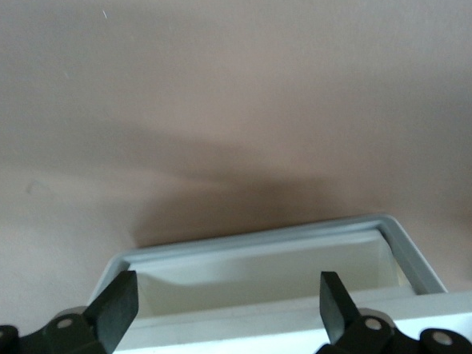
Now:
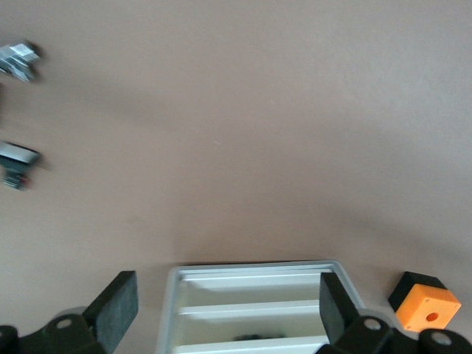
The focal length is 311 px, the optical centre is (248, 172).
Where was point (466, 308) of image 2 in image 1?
out of view
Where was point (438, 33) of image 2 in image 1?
out of view
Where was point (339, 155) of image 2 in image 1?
out of view
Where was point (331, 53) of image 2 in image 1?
out of view
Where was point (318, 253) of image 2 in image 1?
[353, 205]
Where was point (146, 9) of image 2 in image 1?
out of view
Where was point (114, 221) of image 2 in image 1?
[6, 193]
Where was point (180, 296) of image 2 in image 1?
hidden
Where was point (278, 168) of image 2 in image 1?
[242, 46]
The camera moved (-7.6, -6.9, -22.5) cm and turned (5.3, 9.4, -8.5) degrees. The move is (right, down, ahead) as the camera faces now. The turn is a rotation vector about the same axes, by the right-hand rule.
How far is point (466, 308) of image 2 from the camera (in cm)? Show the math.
Same point in image 1: out of view, so can't triangulate
Estimated depth ~ 61.2 cm
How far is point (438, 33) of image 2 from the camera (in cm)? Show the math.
Same point in image 1: out of view, so can't triangulate
Estimated depth ~ 39.9 cm
